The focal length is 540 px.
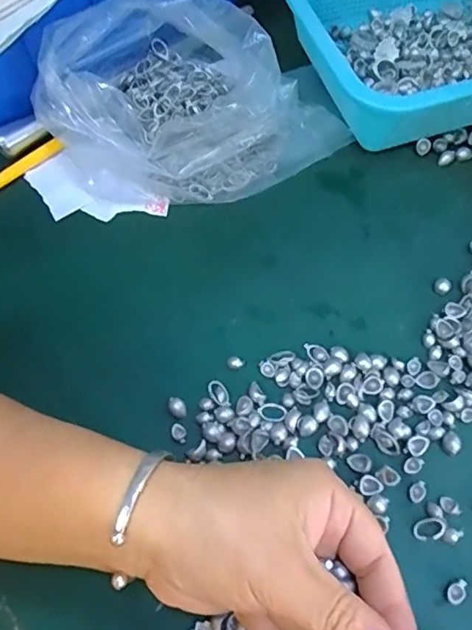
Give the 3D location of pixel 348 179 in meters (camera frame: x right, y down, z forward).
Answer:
(0.081, -0.098, 0.382)

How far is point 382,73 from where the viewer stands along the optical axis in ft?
1.343

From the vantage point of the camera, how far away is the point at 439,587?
266mm

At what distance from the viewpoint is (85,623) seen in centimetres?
26.3

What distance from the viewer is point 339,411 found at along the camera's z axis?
30.4 cm

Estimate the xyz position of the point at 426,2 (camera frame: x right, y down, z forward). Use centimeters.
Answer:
(16.3, -26.7, 45.0)

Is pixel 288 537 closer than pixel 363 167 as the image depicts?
Yes

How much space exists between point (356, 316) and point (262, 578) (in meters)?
0.181

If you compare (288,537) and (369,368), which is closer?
(288,537)

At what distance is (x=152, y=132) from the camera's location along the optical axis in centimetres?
36.0

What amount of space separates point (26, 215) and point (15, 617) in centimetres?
24.5

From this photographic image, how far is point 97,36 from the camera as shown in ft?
1.169

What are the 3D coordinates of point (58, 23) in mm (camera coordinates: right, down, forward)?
(-109, -180, 329)

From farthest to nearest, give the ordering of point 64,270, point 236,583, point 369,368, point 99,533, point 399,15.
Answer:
point 399,15 → point 64,270 → point 369,368 → point 99,533 → point 236,583

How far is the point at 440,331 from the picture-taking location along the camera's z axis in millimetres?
321

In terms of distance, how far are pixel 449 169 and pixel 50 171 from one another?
0.285m

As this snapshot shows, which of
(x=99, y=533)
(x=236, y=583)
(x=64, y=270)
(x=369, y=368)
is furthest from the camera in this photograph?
(x=64, y=270)

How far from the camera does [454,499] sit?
11.13 inches

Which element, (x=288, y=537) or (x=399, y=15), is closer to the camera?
(x=288, y=537)

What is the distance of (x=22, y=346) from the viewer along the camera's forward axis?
1.105ft

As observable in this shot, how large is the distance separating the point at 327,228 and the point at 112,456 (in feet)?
0.695

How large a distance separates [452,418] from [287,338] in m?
0.103

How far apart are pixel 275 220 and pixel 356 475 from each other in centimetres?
17.5
